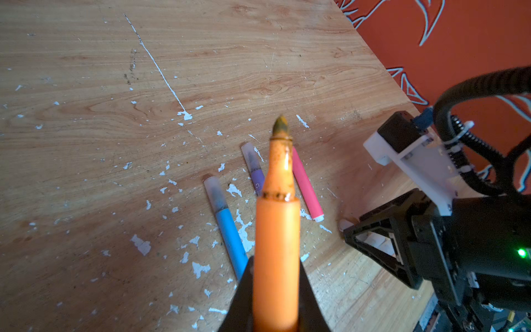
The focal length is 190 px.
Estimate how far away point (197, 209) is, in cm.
19.4
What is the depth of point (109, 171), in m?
0.180
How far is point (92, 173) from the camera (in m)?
0.174
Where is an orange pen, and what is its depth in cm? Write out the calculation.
Location: (277, 238)
Opposite edges: (255, 223), (299, 224)
Apparent span = sqrt((299 - 255)^2 + (224 - 223)^2) = 44 px
Physical span ≈ 1.4 cm
Distance = focal length * physical span / apparent span = 190 * 1.4 / 44 = 6.0 cm
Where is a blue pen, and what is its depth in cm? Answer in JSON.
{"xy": [216, 196], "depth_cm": 19.5}
